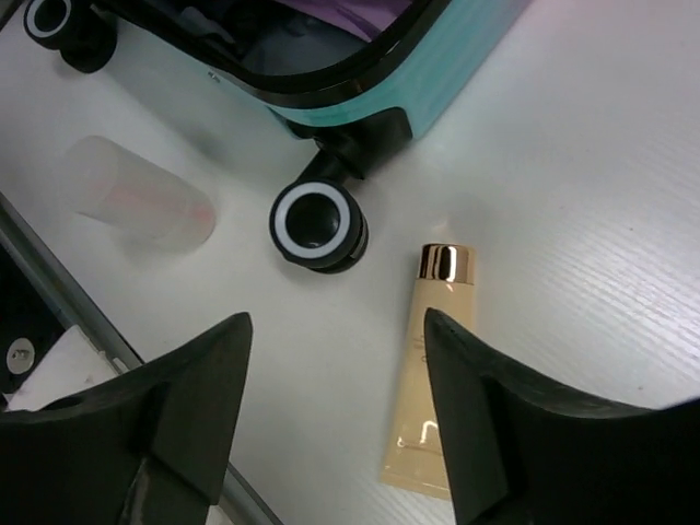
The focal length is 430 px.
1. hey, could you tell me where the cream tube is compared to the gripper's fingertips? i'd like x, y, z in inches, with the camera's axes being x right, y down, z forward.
(1.6, 3.7, 3.8)
